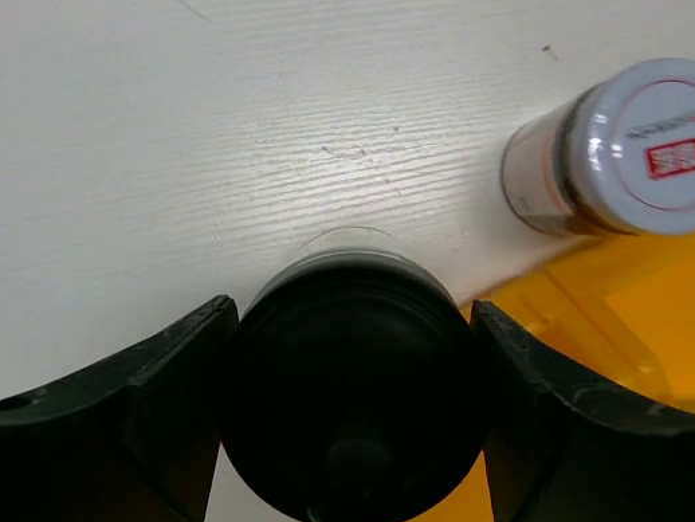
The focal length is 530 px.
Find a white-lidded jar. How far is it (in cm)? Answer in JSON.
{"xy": [647, 154], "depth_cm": 17.8}
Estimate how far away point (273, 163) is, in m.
0.26
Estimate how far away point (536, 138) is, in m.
0.23
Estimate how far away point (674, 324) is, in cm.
27.8
